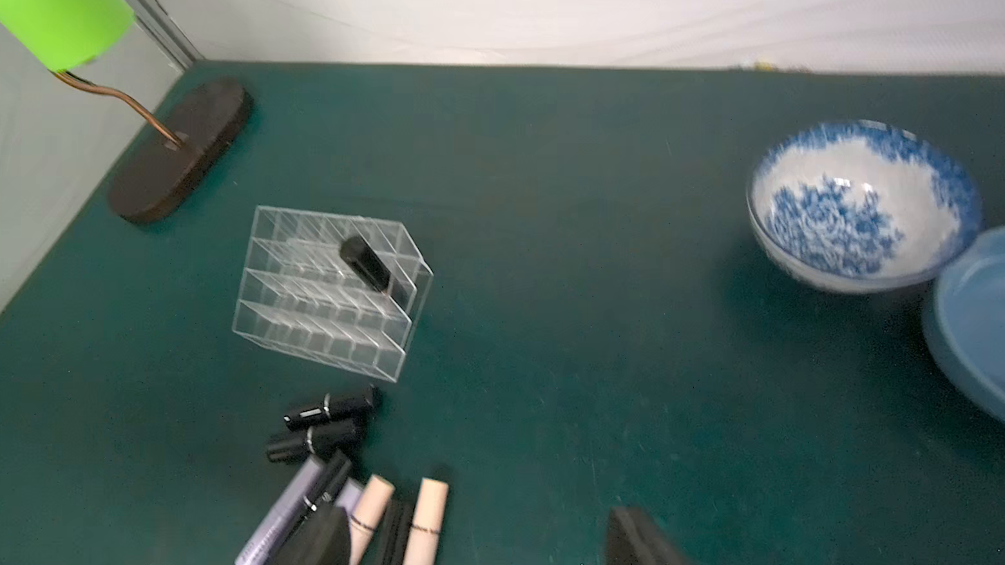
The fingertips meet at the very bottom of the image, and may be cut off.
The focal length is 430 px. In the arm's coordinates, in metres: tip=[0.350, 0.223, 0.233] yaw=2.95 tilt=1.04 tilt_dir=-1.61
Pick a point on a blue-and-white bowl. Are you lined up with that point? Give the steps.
Blue-and-white bowl: pixel (861, 209)
Spot straight below the gripper: (554, 560)
Gap right in the picture ≈ 0.234 m
Gap up in the picture ≈ 0.198 m
Picture right, in the arm's axes = (cos(yaw), sin(yaw)) = (cos(2.95), sin(2.95)) = (-0.982, 0.190)
Picture up, in the arm's axes = (-sin(yaw), cos(yaw)) = (-0.190, -0.982)
Move = gap right · picture right + gap up · picture up = 0.234 · (-0.982, 0.190) + 0.198 · (-0.190, -0.982) = (-0.267, -0.150) m
Goal = tip + move = (0.350, 0.223) + (-0.267, -0.150) = (0.083, 0.073) m
Distance to move = √((-0.267)² + (-0.150)²) = 0.306 m
Lined up (within 0.02 m)? 0.306 ≥ 0.02, so no
